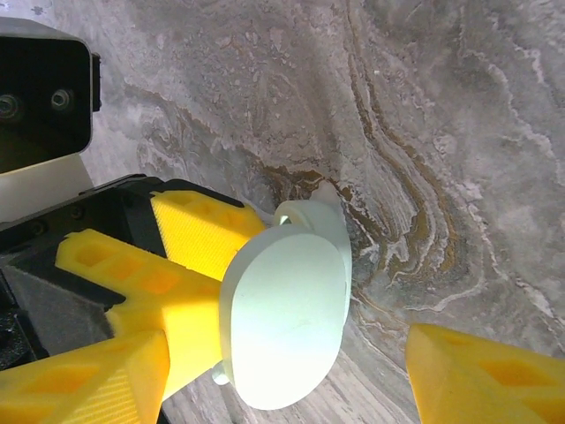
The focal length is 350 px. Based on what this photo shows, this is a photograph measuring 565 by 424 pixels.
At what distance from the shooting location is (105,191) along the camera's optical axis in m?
0.14

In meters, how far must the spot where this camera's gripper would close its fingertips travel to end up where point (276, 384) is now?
0.02

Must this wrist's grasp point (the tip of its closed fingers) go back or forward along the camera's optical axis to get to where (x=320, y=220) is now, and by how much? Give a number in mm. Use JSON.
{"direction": "forward", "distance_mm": 32}

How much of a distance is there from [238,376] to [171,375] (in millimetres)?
19

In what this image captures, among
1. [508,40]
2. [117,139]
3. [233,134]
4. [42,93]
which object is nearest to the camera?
[508,40]

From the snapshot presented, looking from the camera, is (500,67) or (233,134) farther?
(233,134)

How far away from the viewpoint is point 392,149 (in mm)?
116

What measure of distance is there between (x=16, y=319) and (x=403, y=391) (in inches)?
5.42

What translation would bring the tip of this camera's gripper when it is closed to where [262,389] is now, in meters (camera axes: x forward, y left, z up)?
(0.006, 0.007, -0.016)

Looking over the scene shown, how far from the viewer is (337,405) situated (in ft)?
0.52

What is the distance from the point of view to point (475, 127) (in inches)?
3.75

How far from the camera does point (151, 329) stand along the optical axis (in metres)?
0.09

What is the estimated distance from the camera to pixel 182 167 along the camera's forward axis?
24.1cm

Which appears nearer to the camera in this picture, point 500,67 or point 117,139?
point 500,67

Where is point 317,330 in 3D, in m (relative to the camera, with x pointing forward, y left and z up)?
(0.104, -0.010, -0.036)

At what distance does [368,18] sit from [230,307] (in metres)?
0.10

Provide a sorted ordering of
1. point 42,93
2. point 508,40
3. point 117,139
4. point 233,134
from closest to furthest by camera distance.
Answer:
point 508,40 < point 42,93 < point 233,134 < point 117,139

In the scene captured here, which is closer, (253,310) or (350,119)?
(253,310)

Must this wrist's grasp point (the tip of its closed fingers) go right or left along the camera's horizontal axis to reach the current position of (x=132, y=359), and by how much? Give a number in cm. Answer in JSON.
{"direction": "left", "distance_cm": 3.4}

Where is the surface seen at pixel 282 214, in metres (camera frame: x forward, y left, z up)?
(0.133, 0.001, -0.001)

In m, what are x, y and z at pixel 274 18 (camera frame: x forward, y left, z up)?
(0.149, 0.004, 0.084)

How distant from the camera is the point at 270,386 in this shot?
3.94 inches

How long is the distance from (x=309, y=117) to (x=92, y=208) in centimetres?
9.6

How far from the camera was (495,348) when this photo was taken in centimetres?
7.4

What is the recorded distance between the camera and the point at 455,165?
0.10m

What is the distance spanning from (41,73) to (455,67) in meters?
0.13

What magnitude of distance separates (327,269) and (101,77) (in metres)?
0.36
